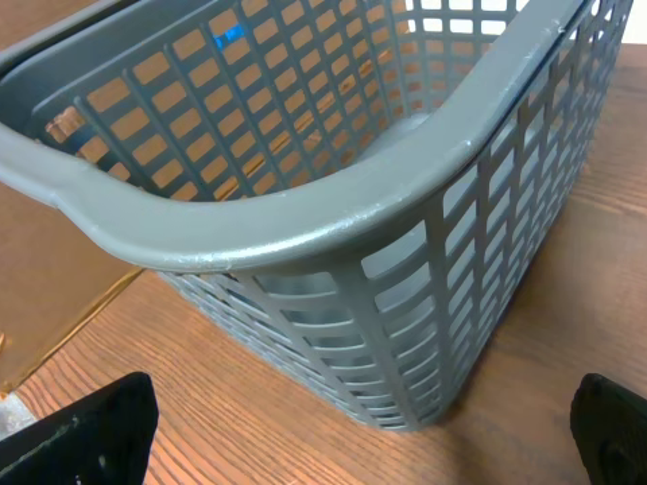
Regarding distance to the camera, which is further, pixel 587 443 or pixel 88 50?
pixel 88 50

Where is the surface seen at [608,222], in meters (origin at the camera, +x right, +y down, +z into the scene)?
(0.269, -0.019, 0.390)

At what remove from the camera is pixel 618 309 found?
1.088 ft

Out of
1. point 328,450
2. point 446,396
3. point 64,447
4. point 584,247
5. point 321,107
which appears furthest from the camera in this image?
point 321,107

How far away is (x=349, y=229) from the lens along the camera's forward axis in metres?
0.098

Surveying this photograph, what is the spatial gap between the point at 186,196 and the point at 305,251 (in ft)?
0.987

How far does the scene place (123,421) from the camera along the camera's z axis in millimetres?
89

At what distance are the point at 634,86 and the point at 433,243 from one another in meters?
0.542

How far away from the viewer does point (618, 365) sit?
30.3cm

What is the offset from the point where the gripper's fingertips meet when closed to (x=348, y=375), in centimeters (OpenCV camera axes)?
(0.5, 2.7, 10.6)

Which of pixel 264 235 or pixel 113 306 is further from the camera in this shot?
pixel 113 306

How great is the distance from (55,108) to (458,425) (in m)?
0.348

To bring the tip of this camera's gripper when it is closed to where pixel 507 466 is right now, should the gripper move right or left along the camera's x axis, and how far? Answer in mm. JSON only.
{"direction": "right", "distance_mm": 117}

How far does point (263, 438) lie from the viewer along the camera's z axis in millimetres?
354

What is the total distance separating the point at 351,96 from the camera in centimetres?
48.6

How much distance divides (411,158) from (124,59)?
28.4 centimetres

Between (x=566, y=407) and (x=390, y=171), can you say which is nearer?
(x=390, y=171)

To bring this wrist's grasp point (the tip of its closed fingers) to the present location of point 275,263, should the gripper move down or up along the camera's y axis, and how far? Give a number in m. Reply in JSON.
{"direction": "up", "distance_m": 0.029}

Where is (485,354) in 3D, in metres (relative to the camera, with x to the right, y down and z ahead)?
(0.130, 0.090, 0.340)

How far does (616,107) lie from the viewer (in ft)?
1.630

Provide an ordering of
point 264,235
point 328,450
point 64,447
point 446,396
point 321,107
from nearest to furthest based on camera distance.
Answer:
point 64,447 < point 264,235 < point 446,396 < point 328,450 < point 321,107

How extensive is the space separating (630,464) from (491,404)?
0.265 meters

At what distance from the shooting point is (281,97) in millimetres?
422

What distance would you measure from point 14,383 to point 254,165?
342mm

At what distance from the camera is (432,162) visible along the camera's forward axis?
4.04 inches

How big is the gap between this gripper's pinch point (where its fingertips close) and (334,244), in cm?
3.4

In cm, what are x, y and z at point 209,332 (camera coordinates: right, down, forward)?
(-11.3, 9.0, 44.8)
